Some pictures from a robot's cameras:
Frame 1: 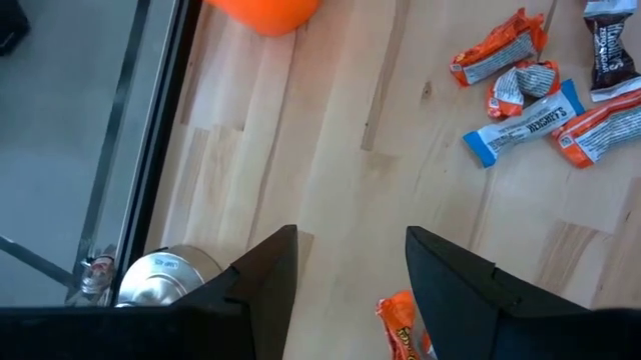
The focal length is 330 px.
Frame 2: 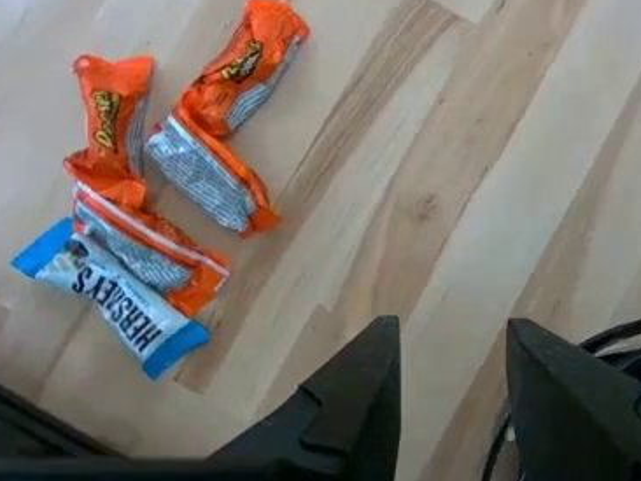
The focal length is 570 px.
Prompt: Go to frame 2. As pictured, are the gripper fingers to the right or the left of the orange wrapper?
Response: Right.

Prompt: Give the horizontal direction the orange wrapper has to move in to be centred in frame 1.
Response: Left.

